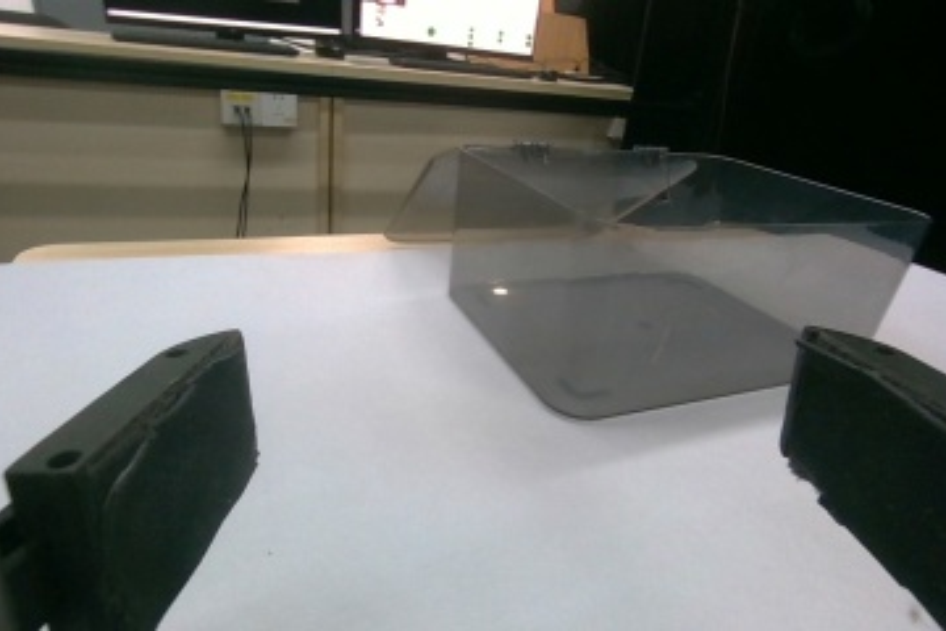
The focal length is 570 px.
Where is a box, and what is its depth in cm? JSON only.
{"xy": [676, 280], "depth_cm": 25.0}
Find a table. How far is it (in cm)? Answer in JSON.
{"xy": [337, 435], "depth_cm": 24.9}
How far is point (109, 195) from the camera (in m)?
1.298
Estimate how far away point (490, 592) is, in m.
0.187
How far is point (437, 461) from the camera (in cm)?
24.0
